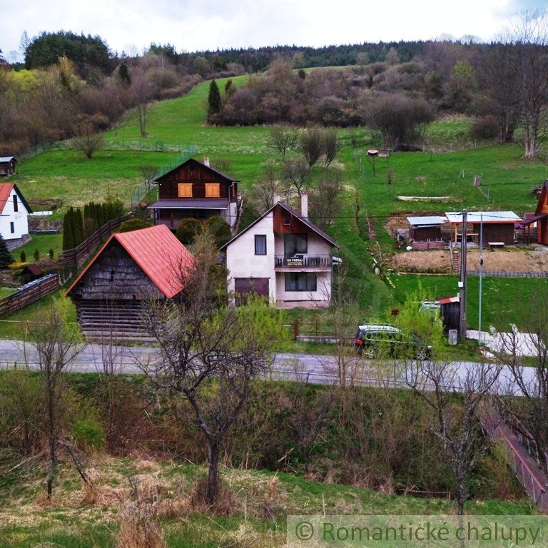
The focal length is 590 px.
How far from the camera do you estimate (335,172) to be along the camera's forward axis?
181ft

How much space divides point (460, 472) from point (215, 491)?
547 cm

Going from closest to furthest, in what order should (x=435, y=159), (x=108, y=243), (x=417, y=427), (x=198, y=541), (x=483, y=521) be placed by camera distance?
(x=198, y=541) < (x=483, y=521) < (x=417, y=427) < (x=108, y=243) < (x=435, y=159)

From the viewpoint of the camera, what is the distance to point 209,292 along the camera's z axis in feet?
69.9

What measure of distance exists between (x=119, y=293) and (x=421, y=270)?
18.3 m

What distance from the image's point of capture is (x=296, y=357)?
25031 mm

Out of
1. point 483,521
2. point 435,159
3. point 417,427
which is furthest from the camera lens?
point 435,159

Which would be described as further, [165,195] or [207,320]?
[165,195]

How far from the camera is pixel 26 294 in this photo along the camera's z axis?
3238cm

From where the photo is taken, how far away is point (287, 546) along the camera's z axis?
10797 millimetres

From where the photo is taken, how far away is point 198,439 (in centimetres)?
2031

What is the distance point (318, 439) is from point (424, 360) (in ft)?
16.4

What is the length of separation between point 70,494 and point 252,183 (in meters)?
42.1

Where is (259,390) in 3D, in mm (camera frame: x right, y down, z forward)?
(-529, 4222, 21328)

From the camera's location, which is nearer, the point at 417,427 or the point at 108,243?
the point at 417,427

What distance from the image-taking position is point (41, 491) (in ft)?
50.9

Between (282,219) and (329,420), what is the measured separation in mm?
14401

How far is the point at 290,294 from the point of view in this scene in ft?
110

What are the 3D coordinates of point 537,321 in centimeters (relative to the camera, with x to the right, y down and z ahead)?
(777, 140, 1738)

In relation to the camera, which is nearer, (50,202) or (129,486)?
(129,486)

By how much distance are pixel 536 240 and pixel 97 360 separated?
31.8m

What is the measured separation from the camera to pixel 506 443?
720 inches

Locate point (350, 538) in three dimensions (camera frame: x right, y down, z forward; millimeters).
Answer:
(1529, 5271, 11750)
